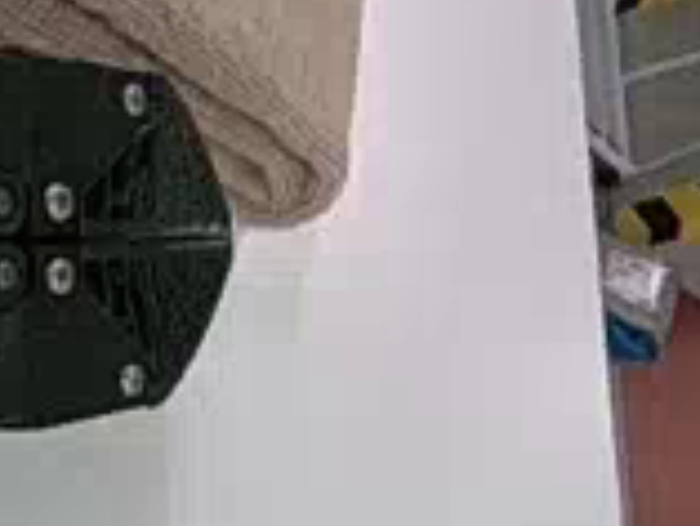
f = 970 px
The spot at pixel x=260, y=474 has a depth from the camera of 269 millimetres.
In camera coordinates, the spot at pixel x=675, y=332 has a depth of 2471 millimetres.
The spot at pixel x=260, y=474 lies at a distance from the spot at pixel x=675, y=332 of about 2377 millimetres.
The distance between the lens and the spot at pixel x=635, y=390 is 2210 millimetres.
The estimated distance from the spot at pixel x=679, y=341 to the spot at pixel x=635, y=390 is 350 millimetres.
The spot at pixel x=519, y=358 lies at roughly 368 millimetres from the camera.
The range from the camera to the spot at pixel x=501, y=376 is 357 millimetres.
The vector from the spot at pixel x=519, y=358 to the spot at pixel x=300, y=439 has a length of 116 millimetres.
